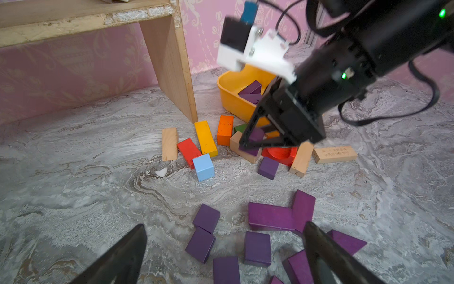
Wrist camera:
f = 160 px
Compared with the purple cube near column 257, row 241, is the red block near column 186, row 146 on the right or the left in the picture? Return JSON.
=> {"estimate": "left"}
Judging by the image, which way, down or up, should the purple cube near column 257, row 241 go to reach the green block near column 237, row 128? Return JSON.
=> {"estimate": "up"}
What lateral direction in this image must the yellow block near column 208, row 148 travel to become aligned with the gripper? Return JSON.
=> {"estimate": "right"}
If the gripper picked up the purple cube near column 257, row 241, would it bring it closer to the camera or farther from the camera to place it at the yellow block near column 208, row 148? Return JSON.
=> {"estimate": "farther"}
